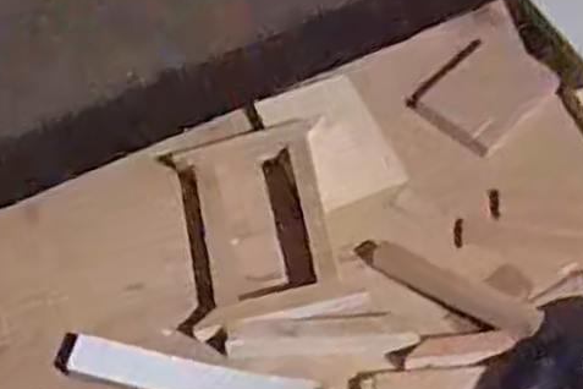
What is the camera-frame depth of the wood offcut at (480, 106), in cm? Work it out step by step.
Edge pixels: (438, 131), (524, 51)
Actual span across the view ≈ 10.5 cm
Span in the image = sqrt((524 - 438)^2 + (131 - 51)^2) = 117 px
Focal length ≈ 970 px
Depth = focal length * actual span / span in the image = 970 * 10.5 / 117 = 87.1 cm
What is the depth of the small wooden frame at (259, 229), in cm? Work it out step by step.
Edge pixels: (228, 136), (262, 313)
Actual span across the view ≈ 14.6 cm
Span in the image = sqrt((262 - 228)^2 + (313 - 136)^2) = 180 px
Depth = focal length * actual span / span in the image = 970 * 14.6 / 180 = 78.7 cm
